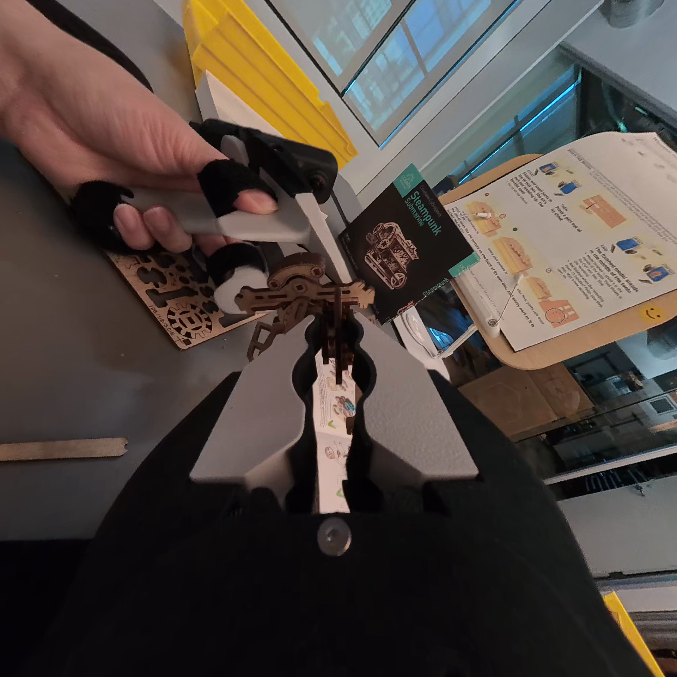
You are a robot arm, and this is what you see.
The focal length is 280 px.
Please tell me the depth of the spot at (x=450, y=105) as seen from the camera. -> Maybe 295.1 centimeters.
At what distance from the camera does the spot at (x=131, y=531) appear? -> Approximately 5.4 centimeters.
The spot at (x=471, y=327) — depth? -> The camera is 46.0 centimeters from the spot at (x=471, y=327).
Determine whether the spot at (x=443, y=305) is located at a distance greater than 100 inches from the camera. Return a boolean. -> true
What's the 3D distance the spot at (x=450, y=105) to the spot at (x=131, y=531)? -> 398.5 centimeters
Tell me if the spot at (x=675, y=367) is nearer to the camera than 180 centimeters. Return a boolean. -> false
